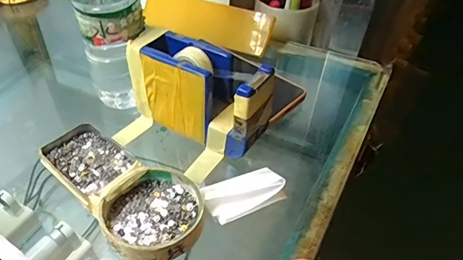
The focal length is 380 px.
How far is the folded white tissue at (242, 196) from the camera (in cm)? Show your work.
Edges: (206, 207), (285, 180)
Physical size: about 7.1 cm
Size in the image = sqrt((285 - 206)^2 + (207 - 180)^2) = 83 px
Distance = focal length * physical size / size in the image = 380 * 7.1 / 83 = 32.5 cm
